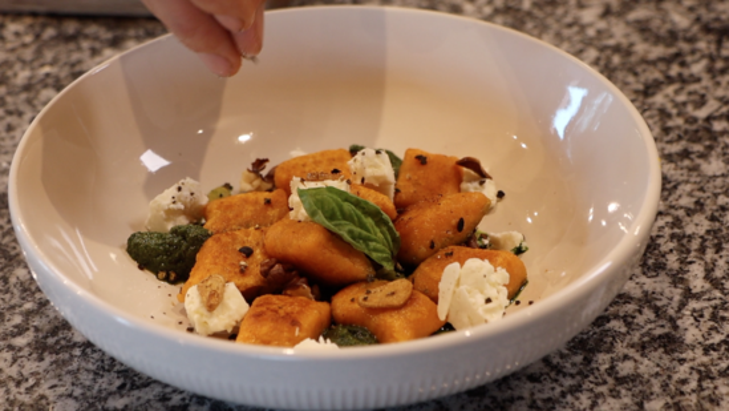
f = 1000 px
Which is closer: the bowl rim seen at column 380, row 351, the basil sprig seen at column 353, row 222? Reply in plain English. From the camera's viewpoint, the closer of the bowl rim seen at column 380, row 351 and the basil sprig seen at column 353, row 222 is the bowl rim.
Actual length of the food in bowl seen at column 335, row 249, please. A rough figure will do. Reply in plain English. The longest side of the food in bowl seen at column 335, row 249 is approximately 14 cm.
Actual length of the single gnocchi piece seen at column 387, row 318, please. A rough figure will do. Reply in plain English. The maximum extent of the single gnocchi piece seen at column 387, row 318 is roughly 4 cm.
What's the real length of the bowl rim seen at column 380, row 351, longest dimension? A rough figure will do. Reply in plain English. Tip to tip, the bowl rim seen at column 380, row 351 measures about 19 cm.
